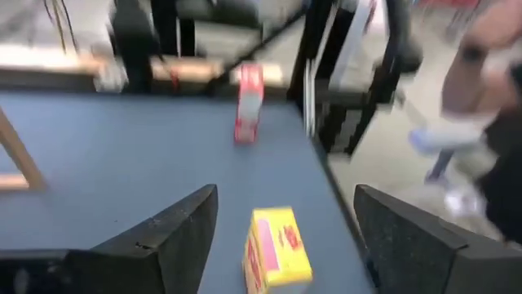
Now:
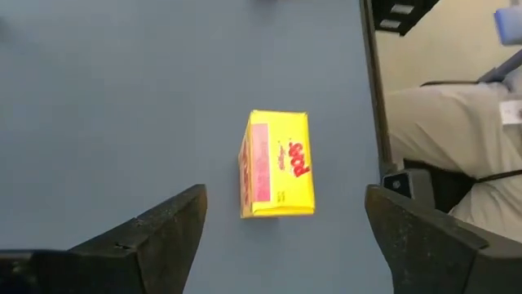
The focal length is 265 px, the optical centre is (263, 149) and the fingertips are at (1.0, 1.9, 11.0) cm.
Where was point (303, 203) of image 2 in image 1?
[303, 269]
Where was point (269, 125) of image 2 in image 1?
[268, 218]
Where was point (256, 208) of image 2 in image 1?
[270, 277]
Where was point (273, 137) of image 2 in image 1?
[272, 225]
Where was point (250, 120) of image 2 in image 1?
[254, 217]
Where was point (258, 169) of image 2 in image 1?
[265, 249]
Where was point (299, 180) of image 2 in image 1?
[296, 252]
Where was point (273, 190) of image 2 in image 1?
[279, 262]
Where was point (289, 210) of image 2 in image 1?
[294, 276]
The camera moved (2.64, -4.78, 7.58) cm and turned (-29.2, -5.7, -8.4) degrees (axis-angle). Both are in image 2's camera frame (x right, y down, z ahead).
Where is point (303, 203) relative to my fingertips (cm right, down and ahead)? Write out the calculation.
Match in image 1: (303, 269)
Lens distortion: small
Corrected for the turn = (303, 269) rotated by (29.2, 5.7, 8.4) degrees = (319, 134)
Parallax in y = 134 - 203 = -69 px
Pixels from centre = 134 - 149 = -15 px
Depth = (focal length × move down - pixels from centre × move ahead) / parallax = (265 × (-4.78) - (-15) × 7.58) / (-69) = (-1266.7 - (-113.7)) / (-69) = -1153 / (-69) = 16.7 cm
Right of the camera = (x - centre x) × depth / focal length = (303 - 263) × 16.7 / 265 = 2.5 cm
Down from the camera = (y - centre y) × depth / focal length = (203 - 149) × 16.7 / 265 = 3.4 cm
Offset = (right, down, depth) - fingertips = (2.5, 3.4, 16.7) - (1.0, 1.9, 11.0) = (1.5, 1.5, 5.7) cm
Would closing now pinch that exact spot? no
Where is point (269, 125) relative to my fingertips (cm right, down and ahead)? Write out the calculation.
Match in image 1: (268, 218)
Lens distortion: small
Corrected for the turn = (268, 218) rotated by (29.2, 5.7, 8.4) degrees = (295, 82)
Parallax in y = 82 - 125 = -43 px
Pixels from centre = 82 - 149 = -67 px
Depth = (focal length × move down - pixels from centre × move ahead) / parallax = (265 × (-4.78) - (-67) × 7.58) / (-43) = (-1266.7 - (-507.86)) / (-43) = -758.84 / (-43) = 17.6 cm
Right of the camera = (x - centre x) × depth / focal length = (269 - 263) × 17.6 / 265 = 0.4 cm
Down from the camera = (y - centre y) × depth / focal length = (125 - 149) × 17.6 / 265 = -1.6 cm
Offset = (right, down, depth) - fingertips = (0.4, -1.6, 17.6) - (1.0, 1.9, 11.0) = (-0.6, -3.5, 6.6) cm
Would closing now pinch that exact spot? no
